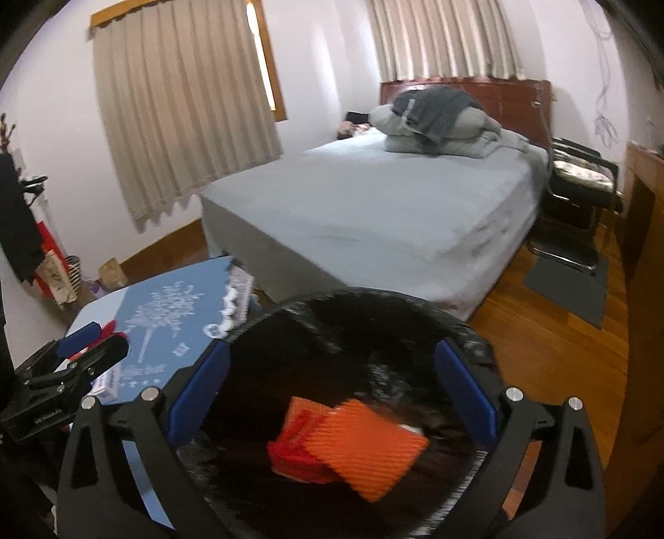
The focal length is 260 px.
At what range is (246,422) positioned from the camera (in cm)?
29.1

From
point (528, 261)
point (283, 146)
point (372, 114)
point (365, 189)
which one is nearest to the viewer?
point (365, 189)

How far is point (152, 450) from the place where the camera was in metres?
0.04

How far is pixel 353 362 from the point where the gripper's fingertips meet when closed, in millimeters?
243

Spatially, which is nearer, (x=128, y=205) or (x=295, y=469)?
(x=295, y=469)

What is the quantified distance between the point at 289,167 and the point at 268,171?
140mm

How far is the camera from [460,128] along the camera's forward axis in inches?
40.53

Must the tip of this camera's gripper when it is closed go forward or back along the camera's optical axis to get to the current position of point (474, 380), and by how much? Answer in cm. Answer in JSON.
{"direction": "back", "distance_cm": 5.3}

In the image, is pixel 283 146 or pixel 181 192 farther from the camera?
pixel 283 146

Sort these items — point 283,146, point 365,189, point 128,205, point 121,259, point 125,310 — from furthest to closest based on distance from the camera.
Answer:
point 283,146
point 121,259
point 128,205
point 365,189
point 125,310

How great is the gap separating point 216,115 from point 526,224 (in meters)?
2.38

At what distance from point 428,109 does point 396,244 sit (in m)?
0.97

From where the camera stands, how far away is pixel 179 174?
1746mm

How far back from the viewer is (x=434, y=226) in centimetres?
55.7

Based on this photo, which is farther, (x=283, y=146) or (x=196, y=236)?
(x=283, y=146)

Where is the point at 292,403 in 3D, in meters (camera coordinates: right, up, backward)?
(-0.059, -0.190, -0.333)

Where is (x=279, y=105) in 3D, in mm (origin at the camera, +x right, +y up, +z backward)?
(-541, 1671, -2114)

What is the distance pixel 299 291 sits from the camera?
0.76 metres

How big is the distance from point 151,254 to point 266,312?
2183 mm

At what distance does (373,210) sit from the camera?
0.68m

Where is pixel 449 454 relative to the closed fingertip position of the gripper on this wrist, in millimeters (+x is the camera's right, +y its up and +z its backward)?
(111, -140, -52)

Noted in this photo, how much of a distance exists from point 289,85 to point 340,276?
2.54 m

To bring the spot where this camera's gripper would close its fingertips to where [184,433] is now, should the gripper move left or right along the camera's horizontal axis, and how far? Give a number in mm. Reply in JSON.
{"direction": "left", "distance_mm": 51}

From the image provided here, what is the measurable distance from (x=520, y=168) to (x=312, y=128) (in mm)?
2190

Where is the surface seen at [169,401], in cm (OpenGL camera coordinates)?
(-5.6, -4.4, -6.6)

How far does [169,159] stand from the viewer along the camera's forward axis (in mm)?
1635

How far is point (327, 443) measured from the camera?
267 millimetres
